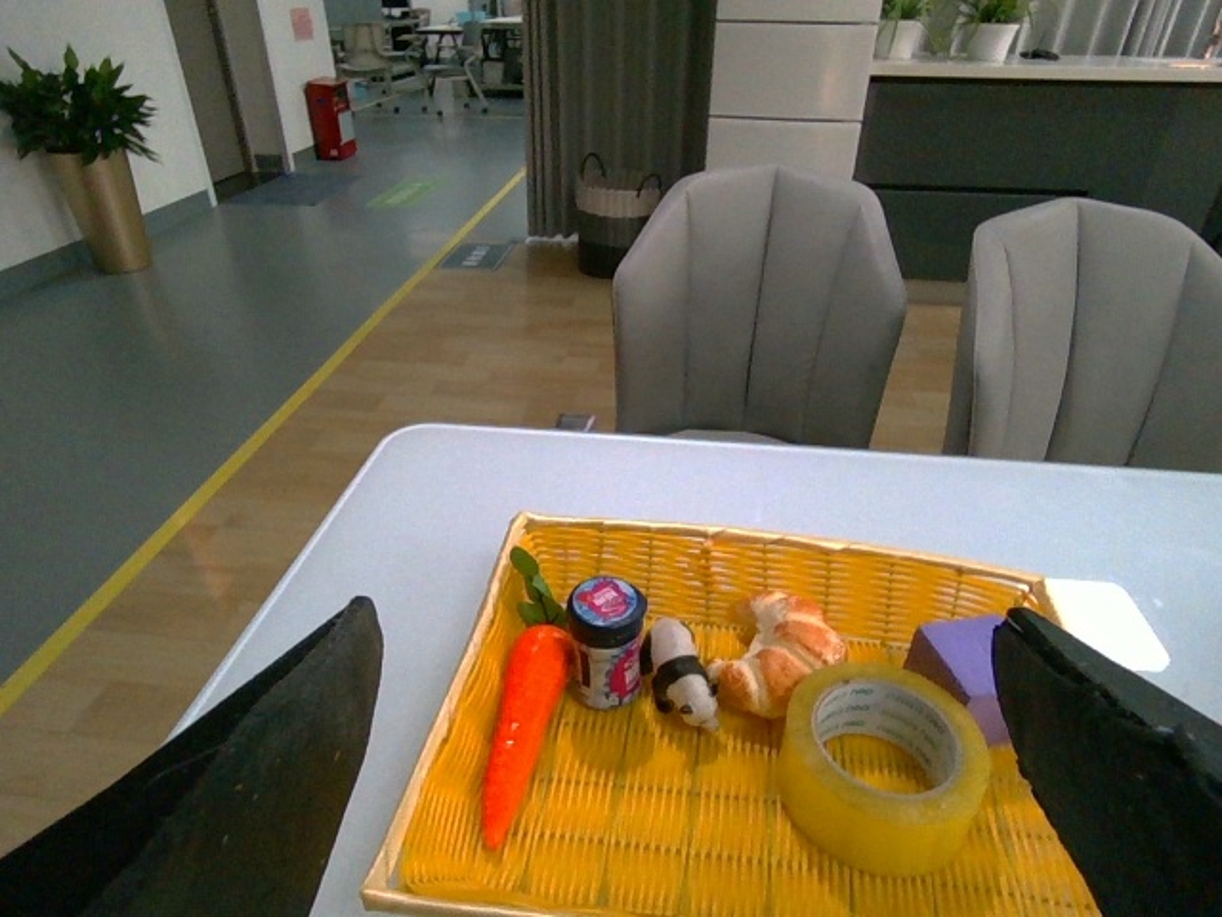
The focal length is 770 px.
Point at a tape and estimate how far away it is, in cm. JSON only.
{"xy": [860, 824], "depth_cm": 39.5}
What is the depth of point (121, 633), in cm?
158.6
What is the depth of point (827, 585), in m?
0.562
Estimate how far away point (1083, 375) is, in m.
1.009
